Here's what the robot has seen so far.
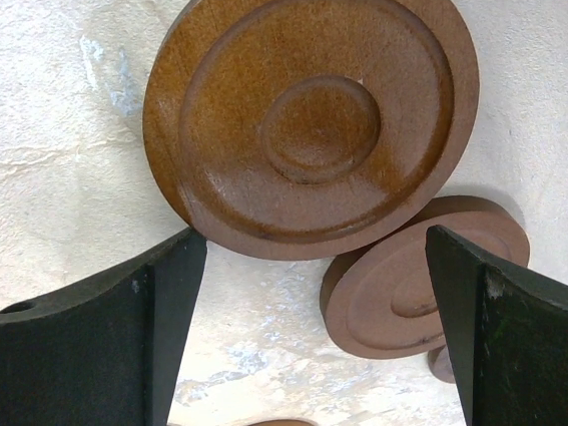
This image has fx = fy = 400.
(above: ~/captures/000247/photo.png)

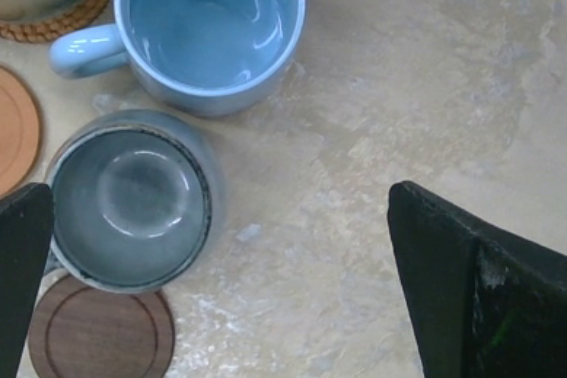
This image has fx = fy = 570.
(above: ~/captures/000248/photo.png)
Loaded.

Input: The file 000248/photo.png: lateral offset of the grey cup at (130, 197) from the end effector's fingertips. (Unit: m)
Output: Left 0.06 m.
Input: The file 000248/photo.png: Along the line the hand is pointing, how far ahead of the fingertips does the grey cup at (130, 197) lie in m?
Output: 0.11 m.
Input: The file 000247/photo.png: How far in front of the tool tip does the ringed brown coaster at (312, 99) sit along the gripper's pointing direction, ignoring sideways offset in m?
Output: 0.02 m.
